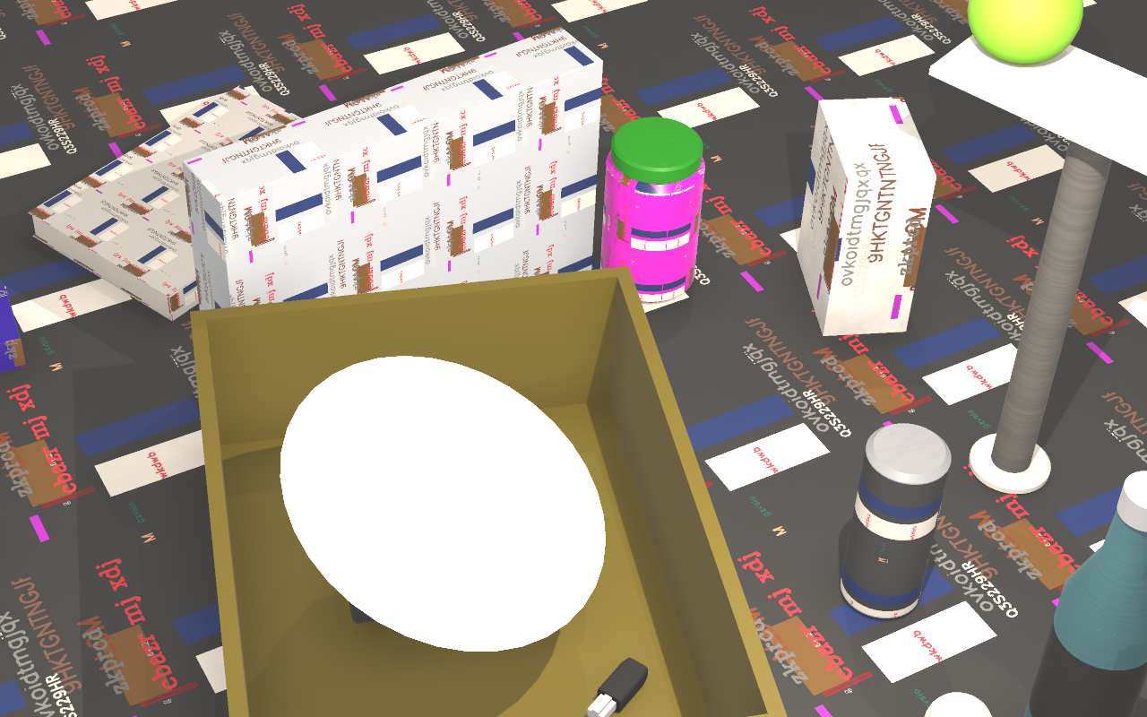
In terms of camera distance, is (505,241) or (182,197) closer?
(505,241)

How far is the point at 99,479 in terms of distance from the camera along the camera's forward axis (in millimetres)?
1374

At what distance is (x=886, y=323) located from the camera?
4.956 ft

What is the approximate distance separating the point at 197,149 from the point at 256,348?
0.332 m

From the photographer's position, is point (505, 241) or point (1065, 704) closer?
point (1065, 704)

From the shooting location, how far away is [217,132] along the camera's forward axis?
1638mm

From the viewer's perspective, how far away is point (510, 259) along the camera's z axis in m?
1.488

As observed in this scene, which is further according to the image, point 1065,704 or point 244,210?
point 244,210

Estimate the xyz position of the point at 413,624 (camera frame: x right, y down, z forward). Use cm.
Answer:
(-9.2, 15.2, 113.9)

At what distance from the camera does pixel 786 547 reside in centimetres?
135.0

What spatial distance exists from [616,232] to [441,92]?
19.0cm

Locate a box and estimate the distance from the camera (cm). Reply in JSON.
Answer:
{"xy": [865, 215], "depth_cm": 143.6}

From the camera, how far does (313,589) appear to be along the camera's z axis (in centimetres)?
130.3

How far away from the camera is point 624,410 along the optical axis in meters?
1.397

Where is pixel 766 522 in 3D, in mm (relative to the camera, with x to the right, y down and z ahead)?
(133, 112, 1367)

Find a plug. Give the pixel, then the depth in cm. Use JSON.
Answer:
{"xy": [618, 688], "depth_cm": 123.4}

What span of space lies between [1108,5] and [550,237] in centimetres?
69.0

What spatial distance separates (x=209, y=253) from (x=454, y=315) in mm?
171

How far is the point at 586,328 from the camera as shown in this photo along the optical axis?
1395 millimetres
